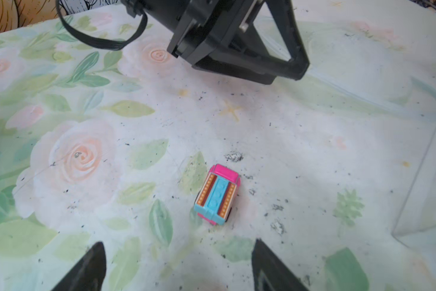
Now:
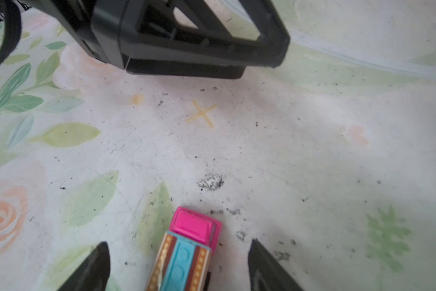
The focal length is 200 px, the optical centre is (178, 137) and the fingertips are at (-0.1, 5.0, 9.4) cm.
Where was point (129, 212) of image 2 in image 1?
[176, 166]
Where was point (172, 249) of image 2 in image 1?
[214, 181]
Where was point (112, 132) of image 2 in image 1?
[163, 113]
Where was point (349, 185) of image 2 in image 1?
[329, 172]
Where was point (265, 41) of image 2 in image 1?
[294, 62]
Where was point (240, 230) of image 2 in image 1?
[251, 188]
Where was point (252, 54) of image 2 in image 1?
[284, 68]
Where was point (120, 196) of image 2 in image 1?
[169, 156]
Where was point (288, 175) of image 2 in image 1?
[288, 160]
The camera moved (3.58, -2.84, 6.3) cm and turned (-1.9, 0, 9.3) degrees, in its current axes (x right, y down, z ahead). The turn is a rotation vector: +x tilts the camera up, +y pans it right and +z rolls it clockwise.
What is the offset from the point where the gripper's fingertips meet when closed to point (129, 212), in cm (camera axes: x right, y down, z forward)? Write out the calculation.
Match in image 1: (176, 166)
Lens distortion: small
With the camera's turn undone = (176, 166) rotated by (1.9, 0, -9.3) degrees = (180, 159)
Parallax in y = 159 - 212 = -53 px
Pixels from centre = 159 - 137 = 22 px
Depth = (focal length × move down - pixels from centre × move ahead) / parallax = (200 × (-2.84) - 22 × 6.3) / (-53) = (-568 - 138.6) / (-53) = -706.6 / (-53) = 13.3 cm
Right of the camera ≈ -3.2 cm
Down from the camera ≈ 4.6 cm
From the fingertips = (right, down, depth) - fingertips = (-3.2, 4.6, 13.3) - (-0.1, 5.0, 9.4) = (-3.1, -0.4, 3.9) cm
Between the fingers? no
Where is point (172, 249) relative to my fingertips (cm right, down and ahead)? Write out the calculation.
Match in image 1: (214, 181)
Lens distortion: small
With the camera's turn undone = (214, 181) rotated by (1.9, 0, -9.3) degrees = (220, 168)
Parallax in y = 168 - 249 = -81 px
Pixels from centre = 168 - 137 = 31 px
Depth = (focal length × move down - pixels from centre × move ahead) / parallax = (200 × (-2.84) - 31 × 6.3) / (-81) = (-568 - 195.3) / (-81) = -763.3 / (-81) = 9.4 cm
Right of the camera ≈ -0.3 cm
Down from the camera ≈ 4.9 cm
From the fingertips = (right, down, depth) - fingertips = (-0.3, 4.9, 9.4) - (-0.1, 5.0, 9.4) = (-0.2, -0.1, 0.0) cm
Between the fingers? yes
